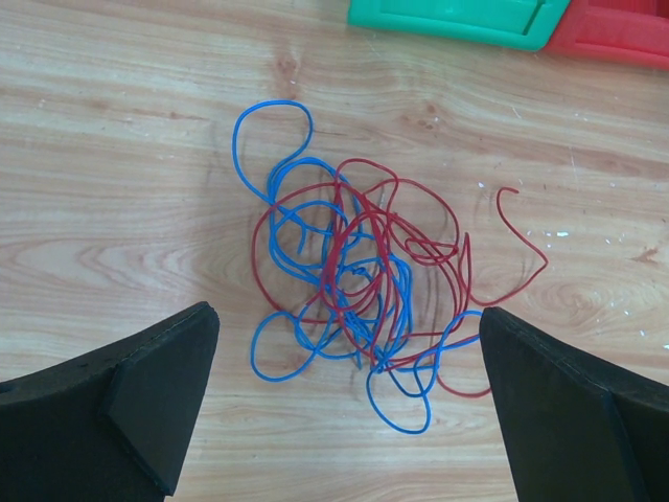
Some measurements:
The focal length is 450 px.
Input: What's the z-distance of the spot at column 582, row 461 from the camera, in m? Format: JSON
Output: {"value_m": 0.081}
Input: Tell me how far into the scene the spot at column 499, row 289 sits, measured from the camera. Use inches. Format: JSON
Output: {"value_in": 11.6}
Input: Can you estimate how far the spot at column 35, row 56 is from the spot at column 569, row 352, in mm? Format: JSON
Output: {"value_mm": 281}
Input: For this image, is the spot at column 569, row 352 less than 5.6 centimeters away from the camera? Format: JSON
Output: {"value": false}
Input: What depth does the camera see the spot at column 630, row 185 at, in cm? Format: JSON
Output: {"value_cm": 31.4}
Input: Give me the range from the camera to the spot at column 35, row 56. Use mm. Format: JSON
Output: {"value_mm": 240}
